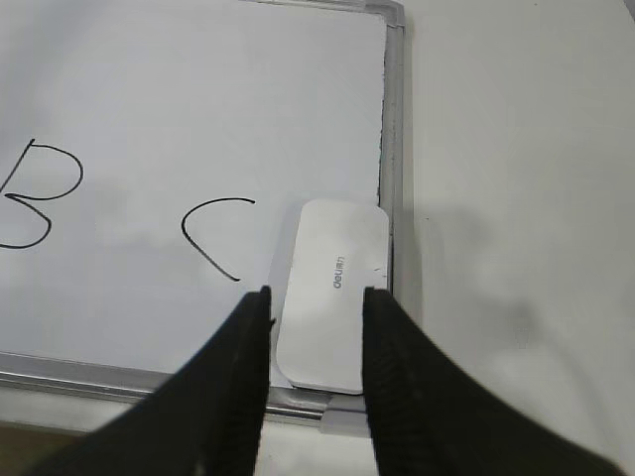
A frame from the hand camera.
the white eraser at pixel (332, 288) left/right of gripper: right
approach-axis distance from the fingertips to the white eraser at pixel (332, 288): 15cm
